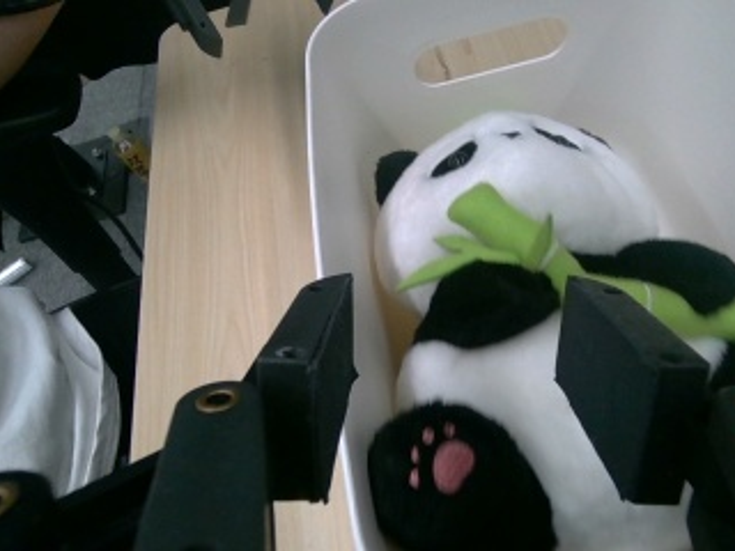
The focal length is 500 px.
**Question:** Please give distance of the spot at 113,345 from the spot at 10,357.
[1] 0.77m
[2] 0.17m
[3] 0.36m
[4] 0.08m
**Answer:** [4] 0.08m

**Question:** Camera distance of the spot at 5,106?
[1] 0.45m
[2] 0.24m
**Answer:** [1] 0.45m

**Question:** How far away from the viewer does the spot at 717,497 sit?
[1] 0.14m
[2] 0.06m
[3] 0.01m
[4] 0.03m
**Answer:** [2] 0.06m

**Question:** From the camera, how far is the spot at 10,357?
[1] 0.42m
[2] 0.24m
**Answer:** [1] 0.42m

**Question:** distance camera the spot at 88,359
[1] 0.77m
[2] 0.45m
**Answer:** [2] 0.45m

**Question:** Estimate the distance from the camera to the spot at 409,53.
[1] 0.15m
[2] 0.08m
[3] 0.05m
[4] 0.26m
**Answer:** [4] 0.26m

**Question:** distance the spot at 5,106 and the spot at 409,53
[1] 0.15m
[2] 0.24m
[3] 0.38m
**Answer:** [3] 0.38m

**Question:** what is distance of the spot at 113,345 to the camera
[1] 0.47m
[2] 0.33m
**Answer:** [1] 0.47m

